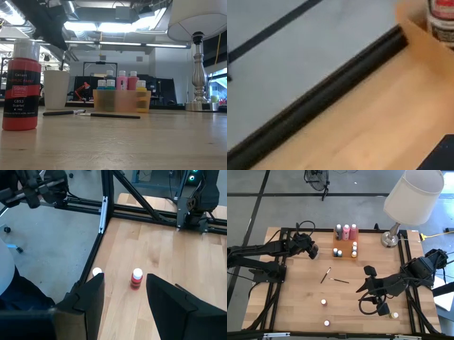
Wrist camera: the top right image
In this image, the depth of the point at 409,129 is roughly 0.34 metres.
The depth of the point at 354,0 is 1.80 metres.
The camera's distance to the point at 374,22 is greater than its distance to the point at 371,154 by 1.32 metres.
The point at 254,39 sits 1.84 metres from the camera.
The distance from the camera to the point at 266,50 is 1.77 metres.
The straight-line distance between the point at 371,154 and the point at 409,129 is 0.05 metres.
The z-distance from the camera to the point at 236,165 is 0.37 metres.
